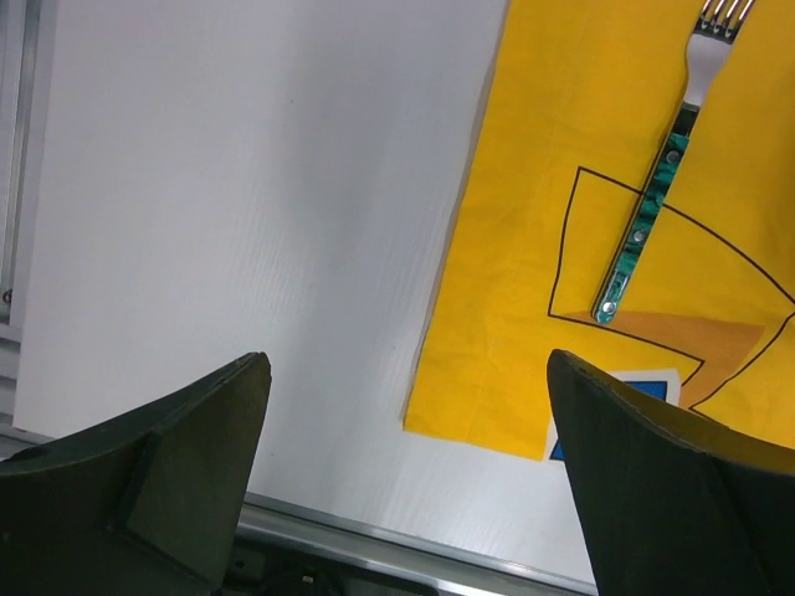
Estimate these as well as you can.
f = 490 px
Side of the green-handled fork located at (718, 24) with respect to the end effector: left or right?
My answer: right.
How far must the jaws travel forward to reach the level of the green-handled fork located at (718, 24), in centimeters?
20 cm from the fingertips.
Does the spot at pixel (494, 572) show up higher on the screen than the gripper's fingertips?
No.
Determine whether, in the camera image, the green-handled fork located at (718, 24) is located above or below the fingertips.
In the camera image, the green-handled fork located at (718, 24) is above the fingertips.
